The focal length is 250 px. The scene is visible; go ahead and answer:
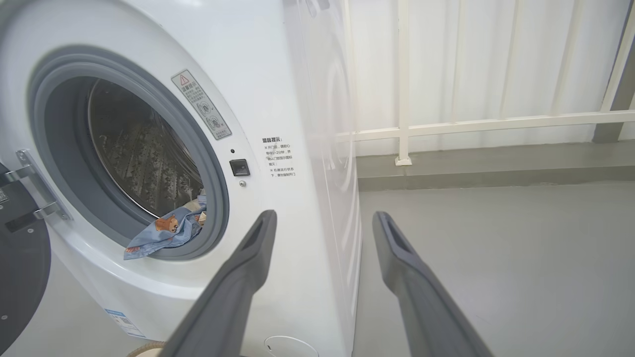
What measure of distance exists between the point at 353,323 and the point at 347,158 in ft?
1.155

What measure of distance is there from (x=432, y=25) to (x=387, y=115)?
0.355m

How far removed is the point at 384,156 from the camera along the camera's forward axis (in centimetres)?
112.3

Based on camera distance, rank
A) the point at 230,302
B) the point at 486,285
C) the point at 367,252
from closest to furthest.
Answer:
1. the point at 230,302
2. the point at 486,285
3. the point at 367,252

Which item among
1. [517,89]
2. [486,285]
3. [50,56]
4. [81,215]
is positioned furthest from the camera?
[517,89]

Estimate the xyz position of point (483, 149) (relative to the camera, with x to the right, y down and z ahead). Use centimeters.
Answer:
(72.9, -12.5, 102.9)

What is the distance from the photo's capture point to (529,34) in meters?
0.794

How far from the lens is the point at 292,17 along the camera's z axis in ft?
0.702

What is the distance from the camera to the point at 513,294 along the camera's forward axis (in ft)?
1.785

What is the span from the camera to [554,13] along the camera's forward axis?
0.750 meters

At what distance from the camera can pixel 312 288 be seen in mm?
345

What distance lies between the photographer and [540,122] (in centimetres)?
87.6

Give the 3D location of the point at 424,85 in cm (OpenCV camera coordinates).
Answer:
(43.1, -36.8, 94.7)

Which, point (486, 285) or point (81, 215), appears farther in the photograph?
point (486, 285)

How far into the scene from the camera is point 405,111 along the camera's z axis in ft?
3.156

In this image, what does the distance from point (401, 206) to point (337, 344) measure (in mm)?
609

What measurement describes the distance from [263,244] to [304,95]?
19.1 cm

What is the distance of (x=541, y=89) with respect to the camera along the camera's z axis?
34.09 inches

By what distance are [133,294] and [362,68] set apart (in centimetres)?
99.6

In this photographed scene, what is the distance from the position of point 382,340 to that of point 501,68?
99.5cm

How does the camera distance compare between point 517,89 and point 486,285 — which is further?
point 517,89

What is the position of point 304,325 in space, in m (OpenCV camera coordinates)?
(-0.018, 0.240, 0.390)

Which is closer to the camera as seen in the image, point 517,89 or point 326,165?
point 326,165
